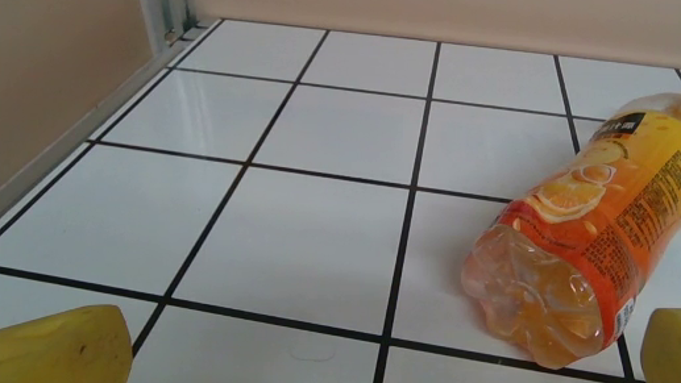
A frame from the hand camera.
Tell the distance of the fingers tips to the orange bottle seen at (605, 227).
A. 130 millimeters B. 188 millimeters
A.
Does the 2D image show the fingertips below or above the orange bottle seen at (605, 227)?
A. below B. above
A.
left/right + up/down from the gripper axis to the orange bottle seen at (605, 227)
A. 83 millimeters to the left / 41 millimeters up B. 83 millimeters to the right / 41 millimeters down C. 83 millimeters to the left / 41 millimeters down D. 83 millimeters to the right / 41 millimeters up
B.
